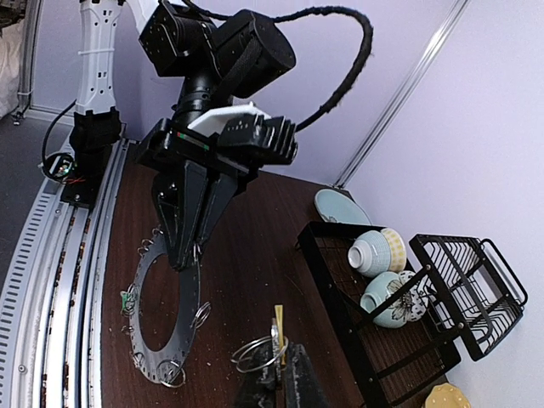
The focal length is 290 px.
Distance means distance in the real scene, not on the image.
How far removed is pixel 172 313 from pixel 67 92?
590mm

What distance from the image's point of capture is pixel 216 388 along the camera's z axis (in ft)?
1.110

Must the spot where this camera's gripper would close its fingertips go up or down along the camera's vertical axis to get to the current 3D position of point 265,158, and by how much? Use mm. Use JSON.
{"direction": "up", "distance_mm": 82}

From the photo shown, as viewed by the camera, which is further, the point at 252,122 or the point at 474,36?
the point at 474,36

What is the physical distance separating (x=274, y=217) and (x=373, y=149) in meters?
0.451

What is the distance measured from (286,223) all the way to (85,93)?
508mm

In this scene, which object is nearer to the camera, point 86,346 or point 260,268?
point 86,346

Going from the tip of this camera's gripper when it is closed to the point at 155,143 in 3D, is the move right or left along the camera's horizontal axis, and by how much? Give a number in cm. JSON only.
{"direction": "left", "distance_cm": 9.1}

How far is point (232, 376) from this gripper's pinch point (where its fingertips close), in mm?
342

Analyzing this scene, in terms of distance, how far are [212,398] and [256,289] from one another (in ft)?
0.708

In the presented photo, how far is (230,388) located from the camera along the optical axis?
1.139ft

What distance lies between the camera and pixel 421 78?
759 mm

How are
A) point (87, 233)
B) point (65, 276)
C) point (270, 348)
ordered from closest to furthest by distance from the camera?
1. point (270, 348)
2. point (65, 276)
3. point (87, 233)

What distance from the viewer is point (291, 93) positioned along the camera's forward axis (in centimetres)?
73.4

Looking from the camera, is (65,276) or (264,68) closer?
(264,68)

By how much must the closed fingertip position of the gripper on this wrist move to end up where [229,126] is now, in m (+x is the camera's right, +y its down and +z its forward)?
(-0.032, -0.105, 0.094)

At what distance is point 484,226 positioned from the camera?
0.543 meters

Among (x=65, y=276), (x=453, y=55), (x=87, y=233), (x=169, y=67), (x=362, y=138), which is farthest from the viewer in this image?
(x=362, y=138)

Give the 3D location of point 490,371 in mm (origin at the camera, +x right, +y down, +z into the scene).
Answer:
(477, 378, 435)

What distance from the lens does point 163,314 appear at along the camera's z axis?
0.388 metres

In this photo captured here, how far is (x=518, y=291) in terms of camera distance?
0.414 meters

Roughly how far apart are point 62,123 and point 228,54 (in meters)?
0.591

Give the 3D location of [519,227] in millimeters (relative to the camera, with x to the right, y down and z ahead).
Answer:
(527, 56, 466)

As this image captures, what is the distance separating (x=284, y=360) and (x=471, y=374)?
2.270 feet

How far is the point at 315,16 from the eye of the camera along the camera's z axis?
596 mm

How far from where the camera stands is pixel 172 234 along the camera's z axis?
0.216m

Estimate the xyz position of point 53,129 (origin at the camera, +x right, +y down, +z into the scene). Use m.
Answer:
(-0.528, -0.171, 0.533)
